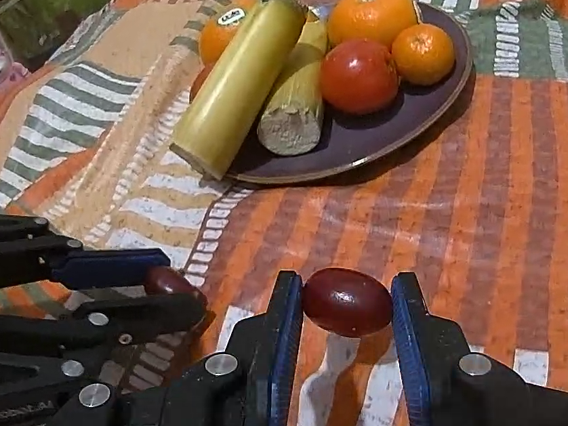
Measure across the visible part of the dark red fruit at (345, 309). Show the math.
Actual size ~ 2.1 cm
Edge pixels: (340, 336), (354, 269)
Apparent size = sqrt((354 - 340)**2 + (336 - 269)**2) = 68 px
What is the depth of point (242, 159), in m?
0.24
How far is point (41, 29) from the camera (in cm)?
116.2
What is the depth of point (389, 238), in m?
0.19
